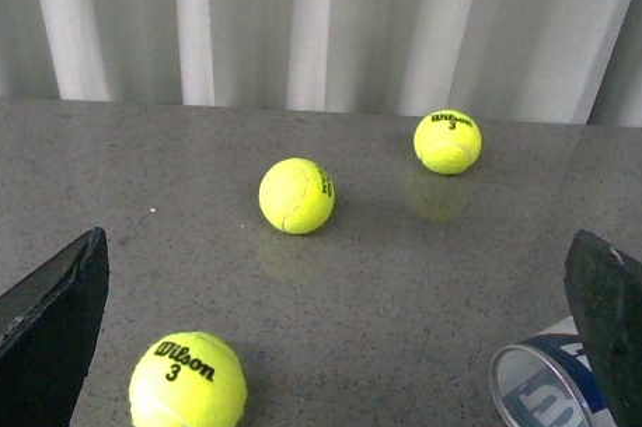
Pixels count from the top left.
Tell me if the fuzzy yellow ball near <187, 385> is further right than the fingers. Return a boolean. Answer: false
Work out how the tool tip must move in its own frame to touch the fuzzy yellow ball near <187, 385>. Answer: 6.0 cm to the left; 20.1 cm down; 11.8 cm forward
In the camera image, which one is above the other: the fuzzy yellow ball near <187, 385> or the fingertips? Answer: the fingertips
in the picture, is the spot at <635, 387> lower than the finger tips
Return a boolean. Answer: true
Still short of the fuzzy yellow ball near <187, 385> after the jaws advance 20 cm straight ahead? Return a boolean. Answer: false
